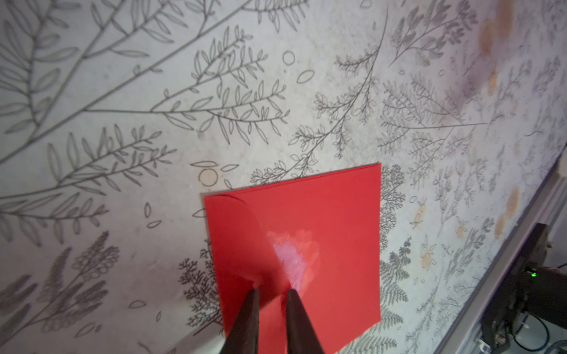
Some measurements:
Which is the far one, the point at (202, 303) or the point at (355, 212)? The point at (355, 212)
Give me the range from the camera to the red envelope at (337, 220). 11.5 cm
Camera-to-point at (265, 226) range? 9.3 cm
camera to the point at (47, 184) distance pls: 6.0 cm
